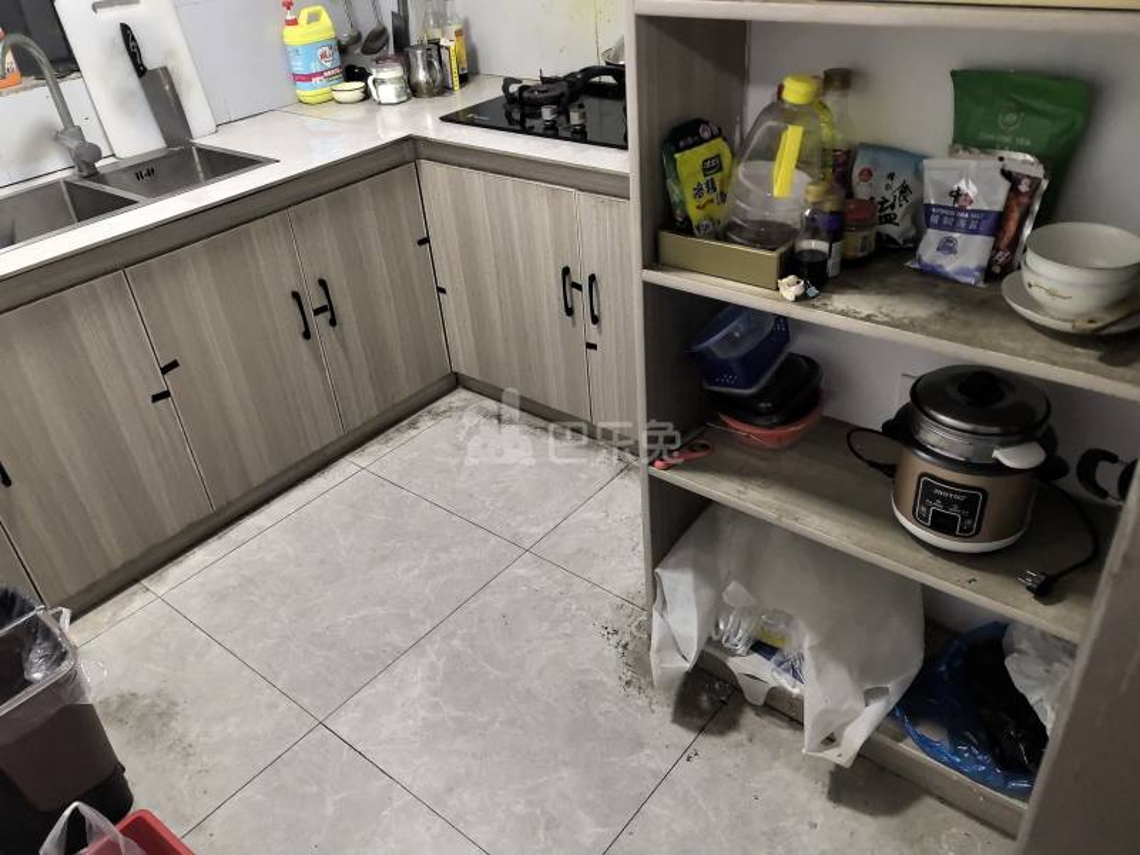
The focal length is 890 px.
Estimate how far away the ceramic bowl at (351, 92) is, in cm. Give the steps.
Endpoints: (331, 93), (367, 92)
Actual size ~ 11.0 cm
Apparent size = sqrt((367 - 331)**2 + (93 - 92)**2) = 36 px
Distance from the camera = focal length * actual size / apparent size = 890 * 11.0 / 36 = 271.9 cm
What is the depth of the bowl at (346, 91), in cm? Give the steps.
Endpoints: (331, 93), (367, 92)
Actual size ~ 11.0 cm
Apparent size = sqrt((367 - 331)**2 + (93 - 92)**2) = 36 px
Distance from the camera = focal length * actual size / apparent size = 890 * 11.0 / 36 = 271.9 cm
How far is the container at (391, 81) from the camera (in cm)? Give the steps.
Endpoints: (389, 57), (389, 105)
Actual size ~ 14.2 cm
Apparent size = 105 - 57 = 48 px
Distance from the camera = focal length * actual size / apparent size = 890 * 14.2 / 48 = 263.3 cm
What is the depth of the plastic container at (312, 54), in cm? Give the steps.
Endpoints: (302, 7), (324, 102)
Actual size ~ 29.5 cm
Apparent size = sqrt((324 - 302)**2 + (102 - 7)**2) = 98 px
Distance from the camera = focal length * actual size / apparent size = 890 * 29.5 / 98 = 267.9 cm
